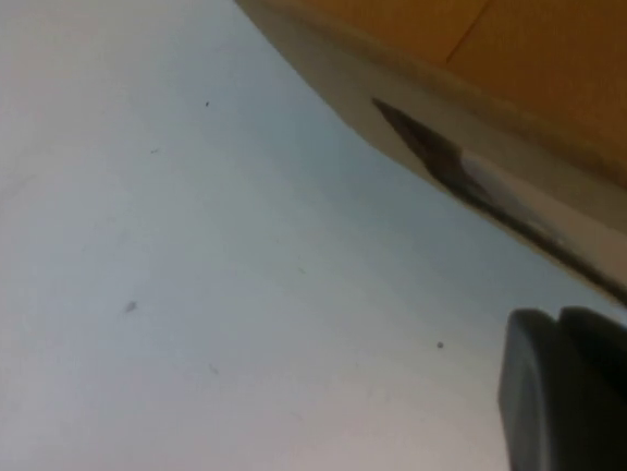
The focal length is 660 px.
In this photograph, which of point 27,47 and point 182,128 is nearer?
point 182,128

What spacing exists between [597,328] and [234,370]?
11.91 inches

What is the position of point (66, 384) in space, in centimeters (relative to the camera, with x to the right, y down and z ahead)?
(-15.4, 9.3, 41.2)

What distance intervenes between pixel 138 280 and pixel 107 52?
0.213m

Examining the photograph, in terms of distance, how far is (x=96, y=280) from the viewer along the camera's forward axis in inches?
17.35

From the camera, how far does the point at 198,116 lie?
47.8cm

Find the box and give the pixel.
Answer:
[449, 21]

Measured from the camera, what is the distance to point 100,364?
1.352 ft

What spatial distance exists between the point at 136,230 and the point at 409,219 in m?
0.187

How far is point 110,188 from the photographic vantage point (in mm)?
472

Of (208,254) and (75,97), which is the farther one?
(75,97)

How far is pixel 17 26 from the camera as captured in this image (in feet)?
1.923

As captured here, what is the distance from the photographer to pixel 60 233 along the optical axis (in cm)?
46.7

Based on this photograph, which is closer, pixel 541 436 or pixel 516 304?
pixel 541 436

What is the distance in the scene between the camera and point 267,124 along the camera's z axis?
0.458m

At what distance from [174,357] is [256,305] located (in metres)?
0.059

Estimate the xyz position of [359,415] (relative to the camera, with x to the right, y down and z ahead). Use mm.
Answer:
(25, 96, 353)

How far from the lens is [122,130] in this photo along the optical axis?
0.492 meters
